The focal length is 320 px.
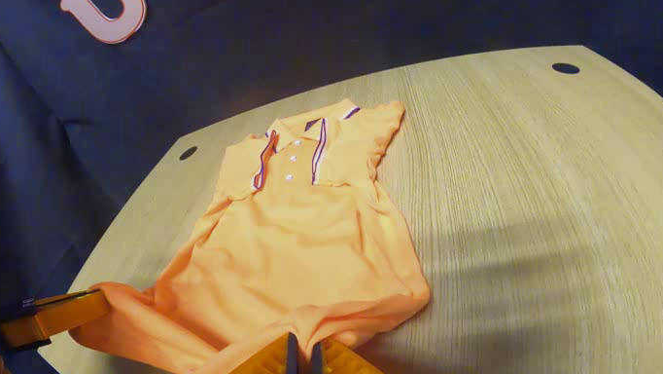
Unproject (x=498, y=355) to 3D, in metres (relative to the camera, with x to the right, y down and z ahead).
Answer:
(0.118, 0.124, 0.160)

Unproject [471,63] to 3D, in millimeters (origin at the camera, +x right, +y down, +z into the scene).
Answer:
(275, -271, 518)

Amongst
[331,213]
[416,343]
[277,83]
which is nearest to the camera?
[416,343]

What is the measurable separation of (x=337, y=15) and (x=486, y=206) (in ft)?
1.629

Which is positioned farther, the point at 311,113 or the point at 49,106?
the point at 49,106

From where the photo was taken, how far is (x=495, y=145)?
32.5 centimetres

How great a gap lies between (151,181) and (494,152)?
67.4 cm

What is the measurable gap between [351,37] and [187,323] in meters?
0.616

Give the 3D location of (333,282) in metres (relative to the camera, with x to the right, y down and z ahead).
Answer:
(0.003, 0.092, 0.254)

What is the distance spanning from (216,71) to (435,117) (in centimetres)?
51.7

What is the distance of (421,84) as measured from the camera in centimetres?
51.4

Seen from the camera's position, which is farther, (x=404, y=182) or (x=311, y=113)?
(x=311, y=113)

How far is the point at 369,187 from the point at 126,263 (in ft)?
1.275

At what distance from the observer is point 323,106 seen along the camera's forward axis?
58.4 centimetres

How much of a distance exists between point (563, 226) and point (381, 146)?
237mm

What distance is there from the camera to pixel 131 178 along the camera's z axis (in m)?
0.856

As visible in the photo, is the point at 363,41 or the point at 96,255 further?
the point at 363,41

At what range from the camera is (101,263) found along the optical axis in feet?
1.410

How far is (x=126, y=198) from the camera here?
2.800 ft

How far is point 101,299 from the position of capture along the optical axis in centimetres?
19.7

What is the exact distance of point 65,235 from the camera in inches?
29.15

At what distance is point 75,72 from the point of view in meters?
0.612

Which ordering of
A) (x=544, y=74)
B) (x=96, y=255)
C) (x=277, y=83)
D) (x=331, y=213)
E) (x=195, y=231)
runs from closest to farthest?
(x=331, y=213) → (x=195, y=231) → (x=544, y=74) → (x=96, y=255) → (x=277, y=83)
